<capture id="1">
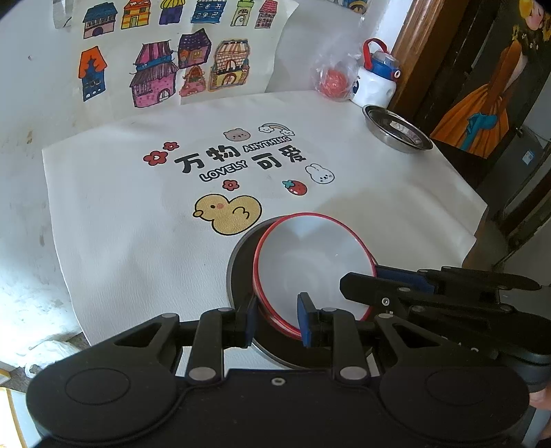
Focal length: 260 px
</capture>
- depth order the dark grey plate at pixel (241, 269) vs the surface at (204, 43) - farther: The surface at (204, 43).
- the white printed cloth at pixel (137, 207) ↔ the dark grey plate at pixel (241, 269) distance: 15.0 centimetres.
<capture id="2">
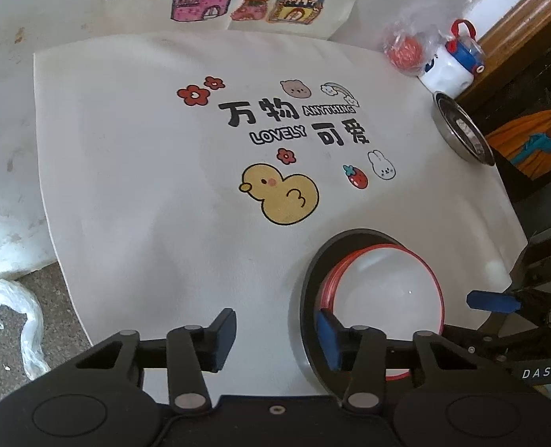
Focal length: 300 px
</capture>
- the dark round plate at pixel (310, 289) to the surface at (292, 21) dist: 39.4 centimetres.
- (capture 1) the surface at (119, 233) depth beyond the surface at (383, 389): 16.5 centimetres.
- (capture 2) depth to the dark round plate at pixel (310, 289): 16.4 centimetres.
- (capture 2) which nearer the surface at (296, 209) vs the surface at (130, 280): The surface at (130, 280).
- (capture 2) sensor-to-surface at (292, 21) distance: 36.5 centimetres.
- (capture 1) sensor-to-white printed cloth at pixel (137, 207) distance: 23.9 centimetres.
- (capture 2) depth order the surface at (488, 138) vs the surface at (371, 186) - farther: The surface at (488, 138).
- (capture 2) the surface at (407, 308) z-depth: 17.1 centimetres.
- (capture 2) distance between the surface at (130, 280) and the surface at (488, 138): 110.6 centimetres.
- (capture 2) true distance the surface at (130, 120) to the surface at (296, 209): 16.2 centimetres.
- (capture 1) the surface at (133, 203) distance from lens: 24.1 centimetres.
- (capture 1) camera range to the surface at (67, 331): 57.3 centimetres.
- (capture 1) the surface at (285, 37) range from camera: 39.9 centimetres.
